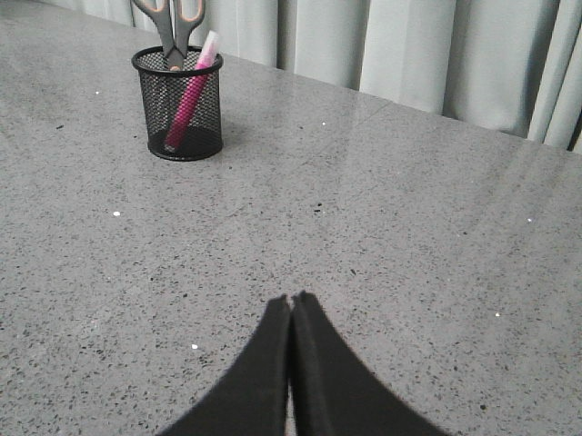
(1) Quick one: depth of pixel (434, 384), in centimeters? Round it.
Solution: roughly 27 cm
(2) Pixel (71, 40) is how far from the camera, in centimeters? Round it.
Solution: roughly 79 cm
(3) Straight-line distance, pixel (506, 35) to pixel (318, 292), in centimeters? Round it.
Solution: roughly 45 cm
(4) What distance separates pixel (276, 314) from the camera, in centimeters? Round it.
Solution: roughly 10 cm
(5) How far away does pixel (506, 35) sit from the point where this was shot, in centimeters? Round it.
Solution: roughly 57 cm
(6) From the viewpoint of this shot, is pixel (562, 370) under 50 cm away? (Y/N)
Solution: Y
